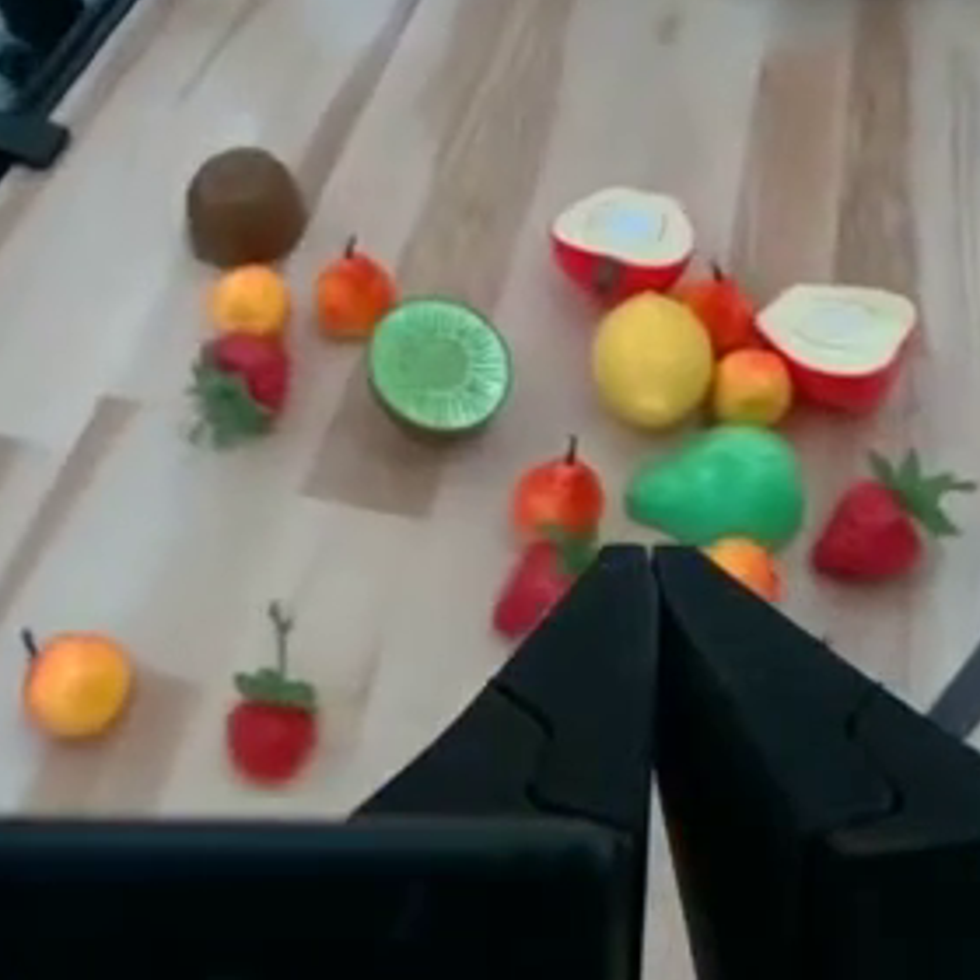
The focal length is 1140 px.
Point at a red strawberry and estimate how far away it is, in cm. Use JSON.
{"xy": [887, 512], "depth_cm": 36.9}
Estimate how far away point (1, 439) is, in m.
0.412
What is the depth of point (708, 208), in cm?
49.6
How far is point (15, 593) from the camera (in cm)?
37.5
